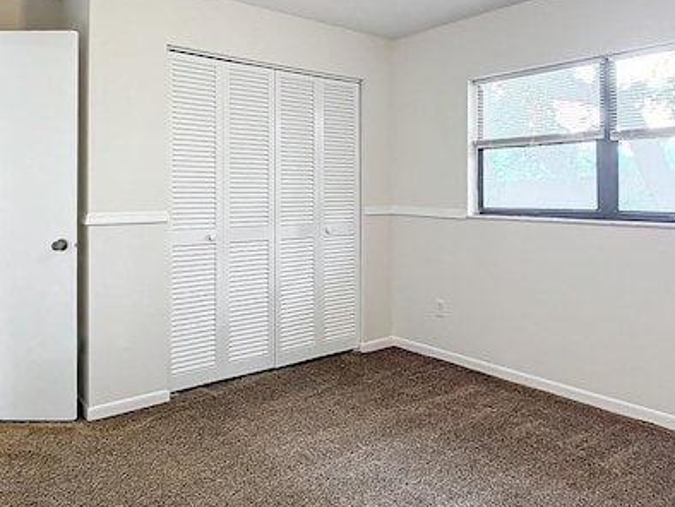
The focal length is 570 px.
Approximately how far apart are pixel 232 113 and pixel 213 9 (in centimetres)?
64

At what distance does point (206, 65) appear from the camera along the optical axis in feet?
11.5

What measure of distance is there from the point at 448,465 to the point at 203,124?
7.73 ft

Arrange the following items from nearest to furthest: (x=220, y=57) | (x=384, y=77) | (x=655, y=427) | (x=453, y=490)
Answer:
(x=453, y=490)
(x=655, y=427)
(x=220, y=57)
(x=384, y=77)

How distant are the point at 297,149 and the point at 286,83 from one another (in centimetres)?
46

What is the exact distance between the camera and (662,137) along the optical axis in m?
2.92

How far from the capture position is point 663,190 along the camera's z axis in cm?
297

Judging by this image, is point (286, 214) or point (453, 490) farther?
point (286, 214)

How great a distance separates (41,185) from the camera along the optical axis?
305cm

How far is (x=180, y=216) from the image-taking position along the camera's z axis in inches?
138

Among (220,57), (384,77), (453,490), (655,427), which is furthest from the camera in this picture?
(384,77)

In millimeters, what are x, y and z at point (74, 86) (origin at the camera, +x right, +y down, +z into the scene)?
(-1389, -889, 3015)

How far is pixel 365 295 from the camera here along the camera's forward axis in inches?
175

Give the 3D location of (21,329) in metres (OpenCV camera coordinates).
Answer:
(-1.65, 0.39, 3.12)

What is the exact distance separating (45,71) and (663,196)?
3328 mm

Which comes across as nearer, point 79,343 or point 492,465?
point 492,465

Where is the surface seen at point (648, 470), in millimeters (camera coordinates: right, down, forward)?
(1356, 935, 2562)

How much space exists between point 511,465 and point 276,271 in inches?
77.6

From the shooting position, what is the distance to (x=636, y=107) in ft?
9.92

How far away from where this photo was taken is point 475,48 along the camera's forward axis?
147 inches

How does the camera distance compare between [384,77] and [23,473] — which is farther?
[384,77]

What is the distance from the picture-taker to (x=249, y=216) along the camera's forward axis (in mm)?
3808

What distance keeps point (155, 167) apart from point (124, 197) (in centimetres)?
25
